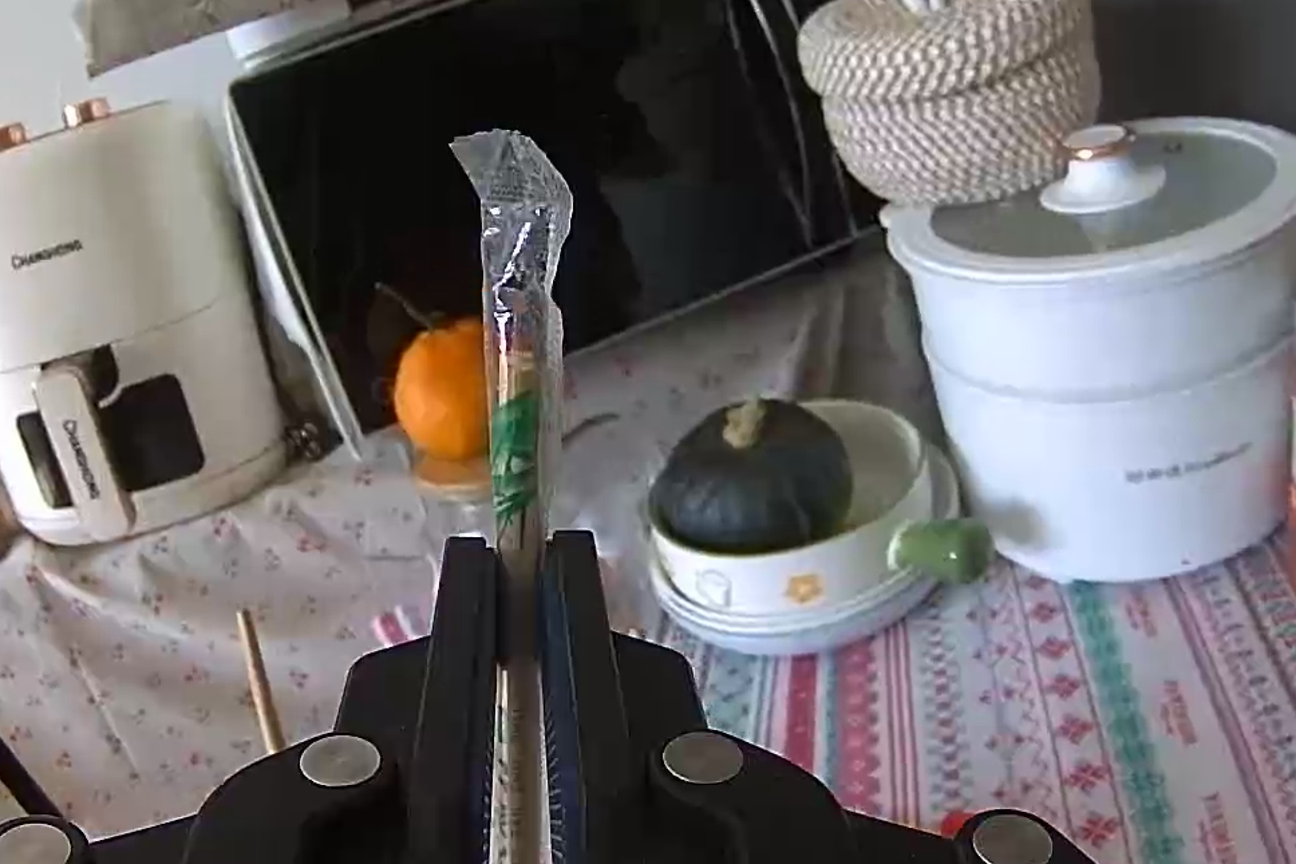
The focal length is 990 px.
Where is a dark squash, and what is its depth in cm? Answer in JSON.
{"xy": [754, 477], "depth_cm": 48.1}
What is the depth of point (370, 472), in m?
0.696
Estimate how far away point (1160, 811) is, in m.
0.290
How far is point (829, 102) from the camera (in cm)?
51.8
